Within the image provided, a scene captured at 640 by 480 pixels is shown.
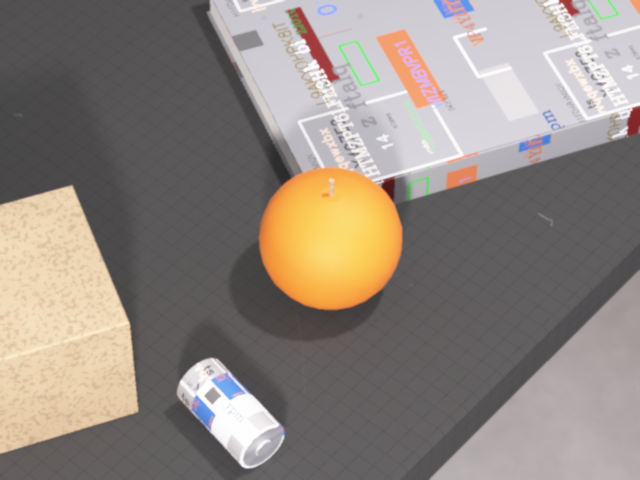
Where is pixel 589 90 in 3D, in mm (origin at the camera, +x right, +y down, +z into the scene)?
(142, -79, 1143)

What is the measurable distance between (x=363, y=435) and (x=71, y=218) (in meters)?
0.17

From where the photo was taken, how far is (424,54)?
1.16 meters

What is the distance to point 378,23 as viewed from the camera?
117.5 cm

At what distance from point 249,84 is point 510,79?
0.14 m

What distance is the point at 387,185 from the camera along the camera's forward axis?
3.624 feet

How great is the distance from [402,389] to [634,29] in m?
0.26

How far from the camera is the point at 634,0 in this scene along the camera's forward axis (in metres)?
1.19

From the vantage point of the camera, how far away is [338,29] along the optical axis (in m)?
1.17

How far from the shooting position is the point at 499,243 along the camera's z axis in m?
1.10

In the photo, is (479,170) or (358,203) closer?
(358,203)

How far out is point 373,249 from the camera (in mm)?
1033

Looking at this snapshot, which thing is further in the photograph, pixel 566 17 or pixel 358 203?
pixel 566 17

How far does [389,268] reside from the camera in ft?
3.43

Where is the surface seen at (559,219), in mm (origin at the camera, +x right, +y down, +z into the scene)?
(123, -11, 1112)

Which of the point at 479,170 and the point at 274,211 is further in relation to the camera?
the point at 479,170

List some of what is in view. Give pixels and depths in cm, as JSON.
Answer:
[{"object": "battery", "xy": [230, 412], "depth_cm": 100.1}]

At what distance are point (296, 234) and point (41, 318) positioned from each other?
131mm
